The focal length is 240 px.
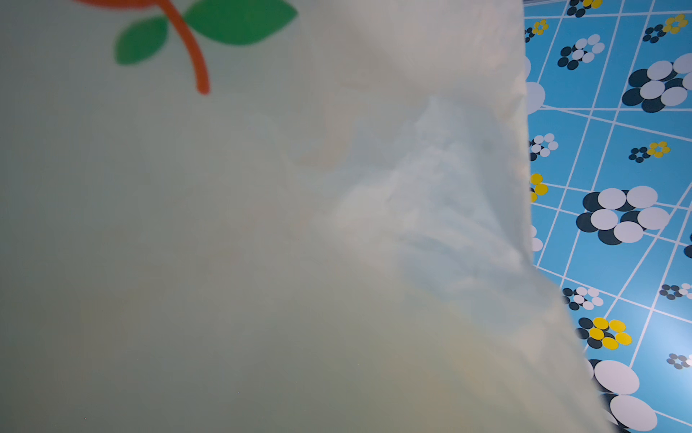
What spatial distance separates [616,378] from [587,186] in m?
0.46

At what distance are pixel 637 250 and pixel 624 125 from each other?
0.27 metres

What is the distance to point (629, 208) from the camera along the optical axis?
1.818ft

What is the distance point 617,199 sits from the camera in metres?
0.56

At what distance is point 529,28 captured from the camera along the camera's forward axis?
619mm

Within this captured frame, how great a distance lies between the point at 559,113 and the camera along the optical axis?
0.61 m

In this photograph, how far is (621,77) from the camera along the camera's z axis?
1.774ft

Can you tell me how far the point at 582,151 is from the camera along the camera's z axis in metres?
0.59

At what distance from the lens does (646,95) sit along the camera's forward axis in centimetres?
52.2

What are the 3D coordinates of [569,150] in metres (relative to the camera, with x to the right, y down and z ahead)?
(0.521, -0.120, 0.603)

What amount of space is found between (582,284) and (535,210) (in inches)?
7.96

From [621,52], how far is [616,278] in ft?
1.59

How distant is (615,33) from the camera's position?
1.763ft

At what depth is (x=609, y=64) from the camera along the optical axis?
54.9 centimetres

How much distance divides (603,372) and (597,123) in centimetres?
58.5

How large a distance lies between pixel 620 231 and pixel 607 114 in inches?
10.10

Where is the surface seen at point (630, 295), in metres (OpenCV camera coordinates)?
(0.636, 0.207, 0.571)

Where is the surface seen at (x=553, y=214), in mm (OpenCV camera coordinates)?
(504, 29, 633)
